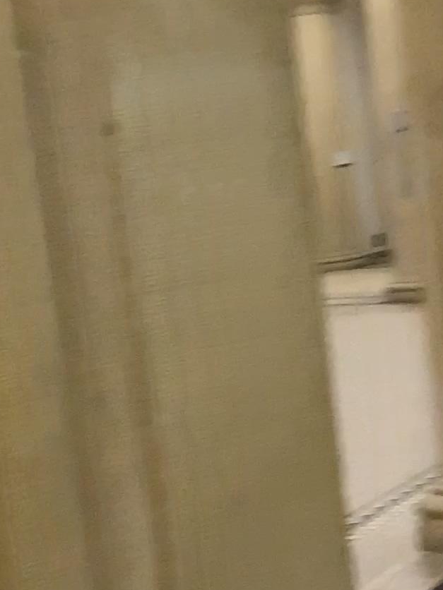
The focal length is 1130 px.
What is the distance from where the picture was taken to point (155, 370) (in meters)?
1.76

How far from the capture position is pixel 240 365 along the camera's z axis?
6.33 ft

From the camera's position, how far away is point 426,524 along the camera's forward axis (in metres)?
4.31

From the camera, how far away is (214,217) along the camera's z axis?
1890mm

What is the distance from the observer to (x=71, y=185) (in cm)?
171

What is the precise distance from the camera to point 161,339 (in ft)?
5.81

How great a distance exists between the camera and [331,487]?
2141mm
